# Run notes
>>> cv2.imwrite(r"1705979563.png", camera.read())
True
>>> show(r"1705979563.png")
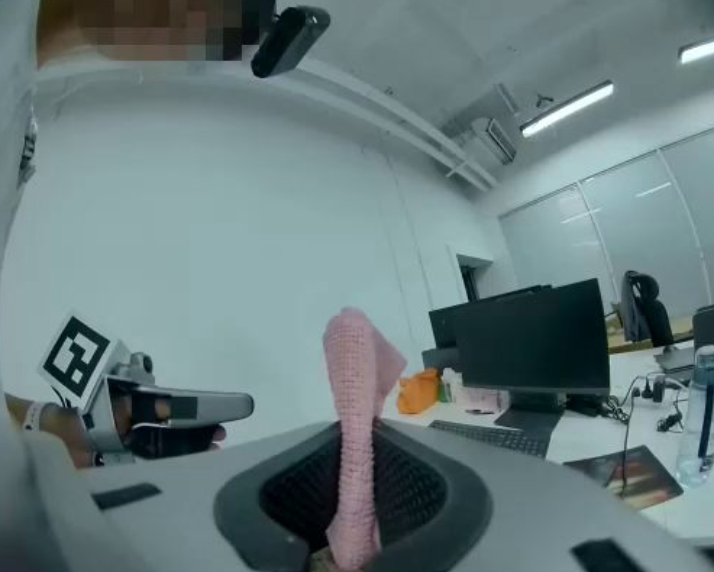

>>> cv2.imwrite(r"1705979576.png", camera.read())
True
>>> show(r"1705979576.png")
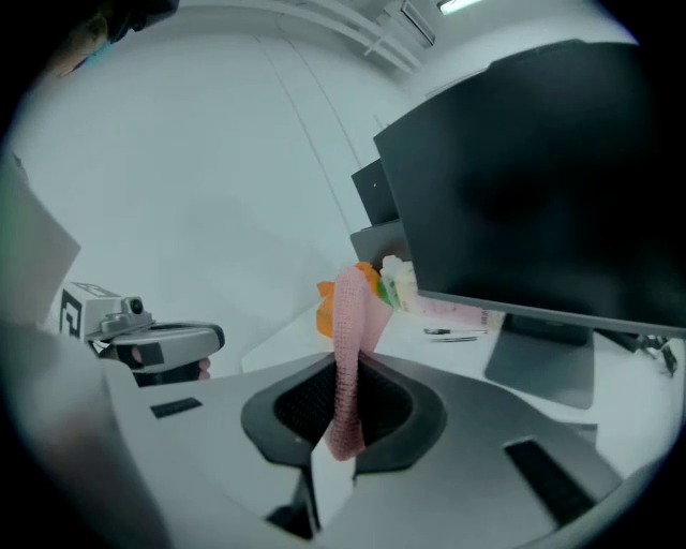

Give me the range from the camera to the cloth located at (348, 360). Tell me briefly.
Around 9.2 cm.
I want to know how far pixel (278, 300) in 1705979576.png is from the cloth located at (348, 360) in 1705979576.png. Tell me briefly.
roughly 68.6 cm
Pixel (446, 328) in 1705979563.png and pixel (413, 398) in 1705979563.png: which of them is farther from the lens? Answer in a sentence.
Pixel (446, 328) in 1705979563.png lies farther out.
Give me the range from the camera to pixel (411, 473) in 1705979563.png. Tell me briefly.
Somewhere near 5.9 cm.
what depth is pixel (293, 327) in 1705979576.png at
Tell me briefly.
Depth: 64.4 cm.
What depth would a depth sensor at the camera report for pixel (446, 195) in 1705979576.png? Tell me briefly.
19.5 cm.
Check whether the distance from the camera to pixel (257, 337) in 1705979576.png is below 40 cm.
No
